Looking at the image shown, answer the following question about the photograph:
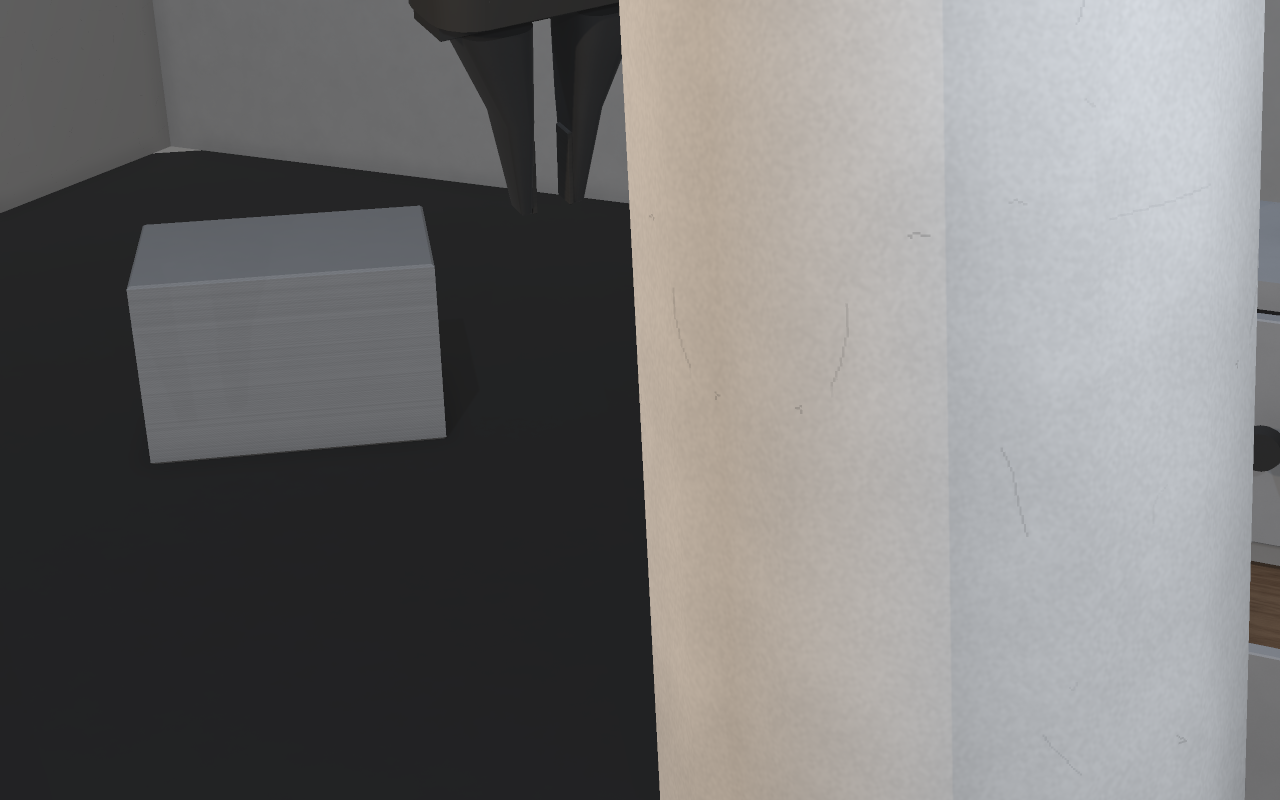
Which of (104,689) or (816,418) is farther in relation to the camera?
(104,689)

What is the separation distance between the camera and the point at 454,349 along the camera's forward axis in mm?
3303

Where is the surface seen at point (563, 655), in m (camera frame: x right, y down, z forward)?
(-0.097, 0.323, 2.334)

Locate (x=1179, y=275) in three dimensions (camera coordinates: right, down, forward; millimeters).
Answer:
(59, -14, 202)

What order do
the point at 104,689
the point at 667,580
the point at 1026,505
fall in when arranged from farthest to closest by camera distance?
the point at 104,689
the point at 667,580
the point at 1026,505

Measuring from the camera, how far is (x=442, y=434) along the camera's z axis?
9.657 feet

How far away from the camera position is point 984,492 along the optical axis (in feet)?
0.658

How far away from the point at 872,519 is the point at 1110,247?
0.039 metres

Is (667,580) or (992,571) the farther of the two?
(667,580)

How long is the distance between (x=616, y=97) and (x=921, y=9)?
3860mm

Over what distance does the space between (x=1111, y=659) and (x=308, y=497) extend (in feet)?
8.592

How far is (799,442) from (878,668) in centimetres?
2.7

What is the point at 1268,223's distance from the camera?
1.184 meters

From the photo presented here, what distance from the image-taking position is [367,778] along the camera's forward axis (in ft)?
6.884

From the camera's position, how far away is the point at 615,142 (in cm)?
404.1

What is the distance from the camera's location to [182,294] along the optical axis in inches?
109.57

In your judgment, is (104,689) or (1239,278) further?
(104,689)

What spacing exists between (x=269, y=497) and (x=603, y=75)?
2171mm

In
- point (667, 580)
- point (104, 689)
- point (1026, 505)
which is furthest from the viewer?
point (104, 689)

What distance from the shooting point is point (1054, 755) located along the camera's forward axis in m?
0.208

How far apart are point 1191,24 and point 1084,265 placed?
0.028 m

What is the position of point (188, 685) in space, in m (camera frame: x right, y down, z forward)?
(-0.559, 0.353, 2.288)

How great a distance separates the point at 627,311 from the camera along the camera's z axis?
11.355ft
